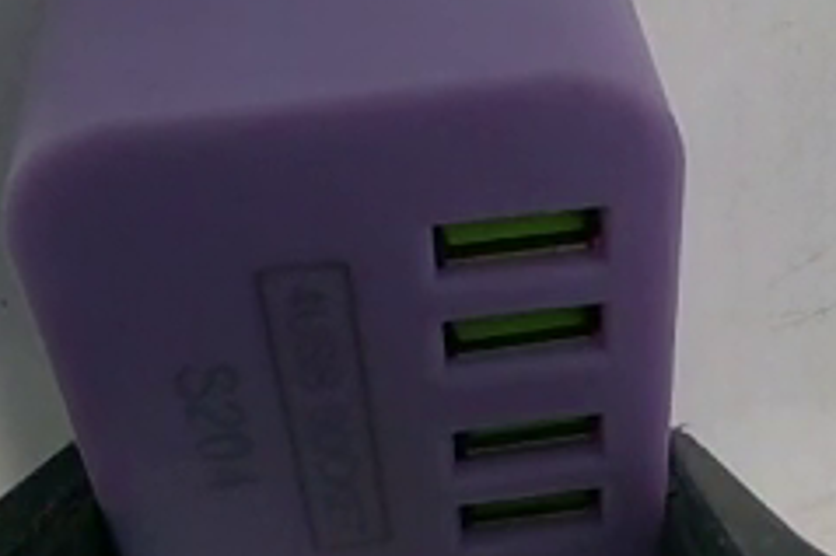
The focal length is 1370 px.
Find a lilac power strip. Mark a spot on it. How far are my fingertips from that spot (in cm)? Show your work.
Where the fingertips would meet: pixel (412, 451), depth ≈ 14.9 cm
Lilac power strip: pixel (344, 194), depth ≈ 9.2 cm
Ahead = object depth − fingertip depth = 9.2 − 14.9 = -5.7 cm
Right of the fingertips ≈ -0.2 cm
Down from the fingertips ≈ -2.4 cm
Straight-line distance = √(ahead² + right² + down²) = √((-5.7)² + (-0.2)² + (-2.4)²) = 6.2 cm
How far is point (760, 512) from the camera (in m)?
0.115
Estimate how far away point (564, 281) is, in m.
0.099
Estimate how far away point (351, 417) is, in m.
0.106
